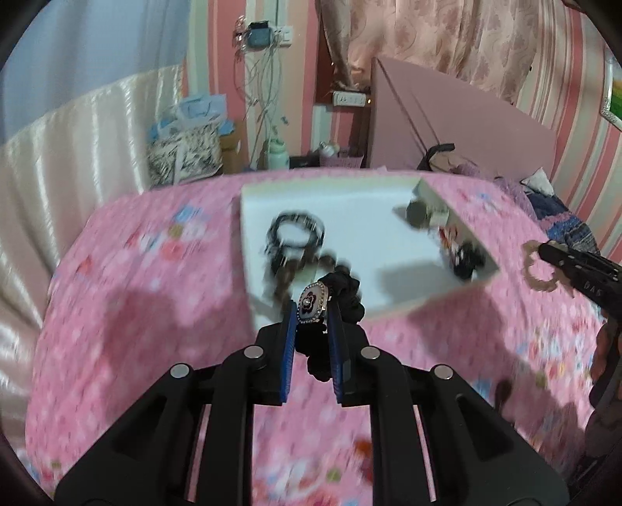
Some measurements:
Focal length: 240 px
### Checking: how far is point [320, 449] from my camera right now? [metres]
Somewhere near 0.149 metres.

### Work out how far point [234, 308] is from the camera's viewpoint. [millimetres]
Estimated at 243 millimetres.

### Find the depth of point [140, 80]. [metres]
I'd estimate 0.312 metres.

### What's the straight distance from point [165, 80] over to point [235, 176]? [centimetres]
It's about 73.5 centimetres.

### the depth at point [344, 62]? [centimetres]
Point [344, 62] sits about 76.7 centimetres away.

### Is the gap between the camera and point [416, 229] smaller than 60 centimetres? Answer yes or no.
Yes.

